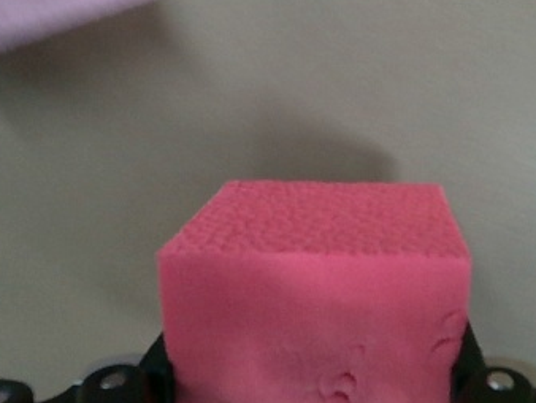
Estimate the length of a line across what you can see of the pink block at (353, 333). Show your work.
Physical span ≈ 5.7 cm
Edges: (165, 333), (462, 333)
Span in the image = 462 - 165 = 297 px
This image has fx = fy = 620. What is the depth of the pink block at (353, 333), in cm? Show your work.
Depth = focal length · physical span / span in the image = 620 · 5.7 / 297 = 11.9 cm
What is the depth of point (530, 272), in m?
0.198
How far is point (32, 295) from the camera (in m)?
0.191
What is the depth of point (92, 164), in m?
0.188
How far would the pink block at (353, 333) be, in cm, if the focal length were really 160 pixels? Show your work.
Depth = focal length · physical span / span in the image = 160 · 5.7 / 297 = 3.1 cm
